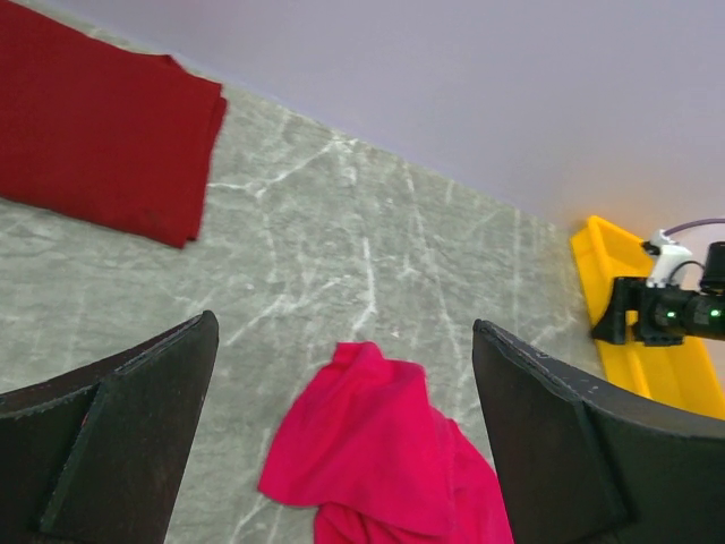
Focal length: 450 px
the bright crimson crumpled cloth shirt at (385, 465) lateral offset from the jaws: right 2.6cm
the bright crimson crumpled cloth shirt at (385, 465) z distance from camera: 37.2cm
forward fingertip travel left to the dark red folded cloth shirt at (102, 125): 28.9cm
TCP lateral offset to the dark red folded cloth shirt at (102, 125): left 24.2cm
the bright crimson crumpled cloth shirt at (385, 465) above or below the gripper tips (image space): below
